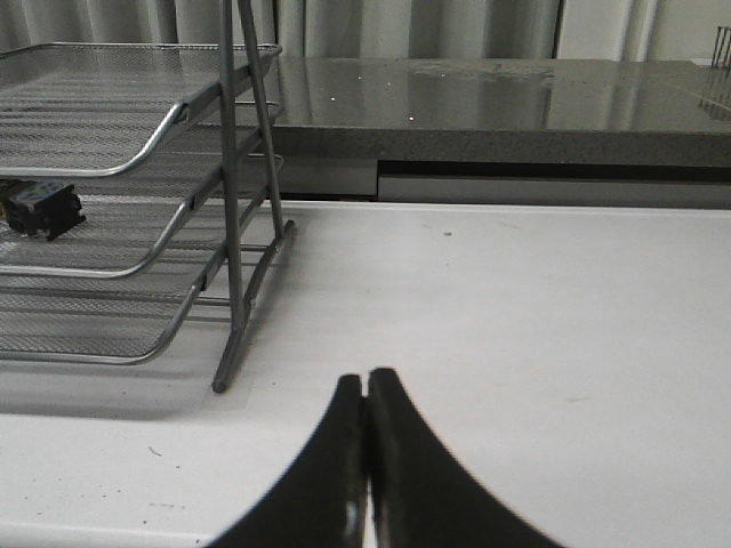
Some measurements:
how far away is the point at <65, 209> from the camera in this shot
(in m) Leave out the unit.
0.382
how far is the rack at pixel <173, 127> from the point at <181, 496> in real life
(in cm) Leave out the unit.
20.7
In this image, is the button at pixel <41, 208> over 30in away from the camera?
no
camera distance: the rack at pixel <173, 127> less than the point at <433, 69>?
yes
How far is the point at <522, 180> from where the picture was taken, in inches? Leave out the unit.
26.5
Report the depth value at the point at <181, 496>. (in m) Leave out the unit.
0.312
